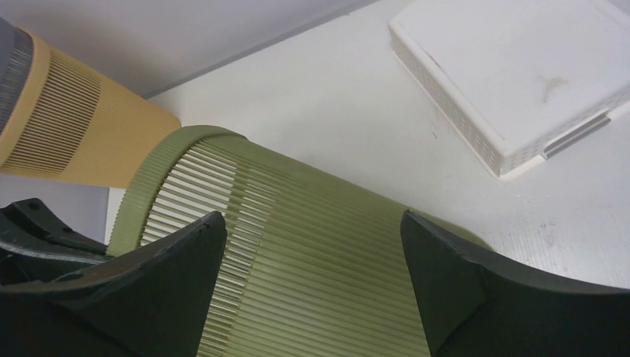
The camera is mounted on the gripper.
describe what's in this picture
Two black gripper fingers are over a ribbed olive-green object on a pale surface, with a tan ribbed rounded object at upper left and a flat white box at upper right.
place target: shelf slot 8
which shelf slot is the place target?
slot 8
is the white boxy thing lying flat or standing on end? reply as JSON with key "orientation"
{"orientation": "lying flat"}
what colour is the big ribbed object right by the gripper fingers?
It's olive green.
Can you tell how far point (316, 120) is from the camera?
approximately 602 mm
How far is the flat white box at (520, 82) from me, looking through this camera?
approximately 400 mm
